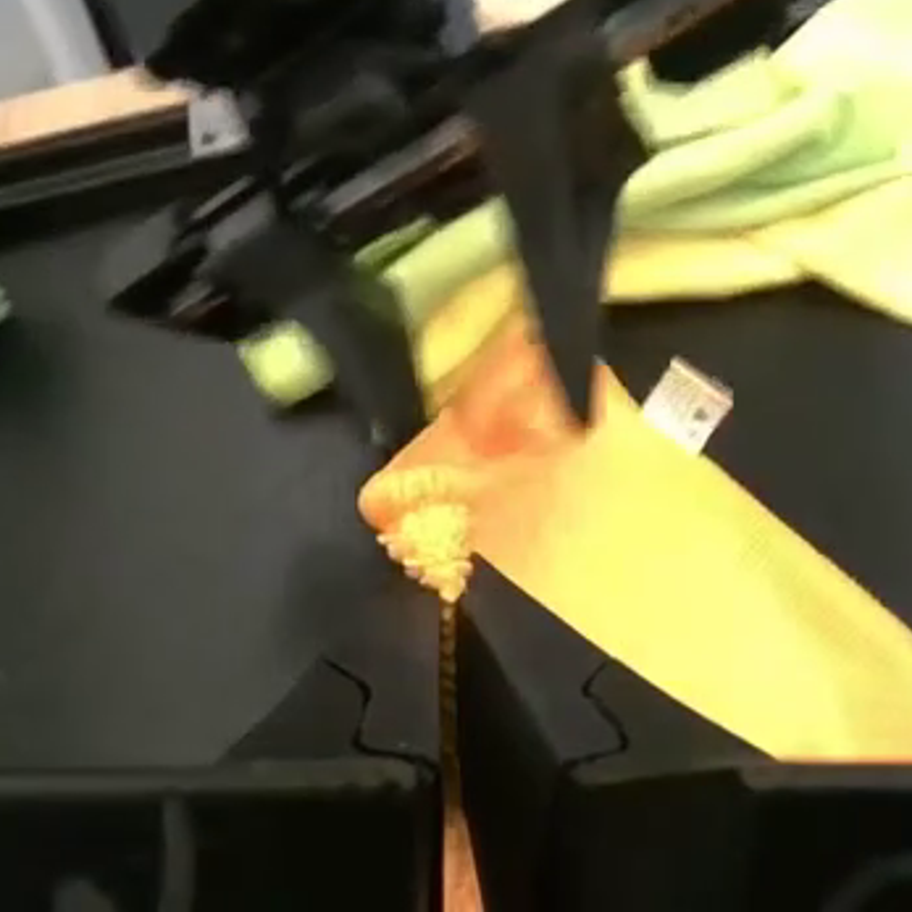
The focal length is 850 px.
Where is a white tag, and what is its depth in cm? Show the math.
Location: (687, 403)
Edges: (658, 384), (719, 425)
Size in the image = sqrt((719 - 658)^2 + (425 - 384)^2) = 73 px
Real size ≈ 2.7 cm
Depth = focal length * real size / size in the image = 850 * 2.7 / 73 = 31.4 cm
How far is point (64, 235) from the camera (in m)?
0.471
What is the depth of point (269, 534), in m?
0.317
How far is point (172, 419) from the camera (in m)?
0.364
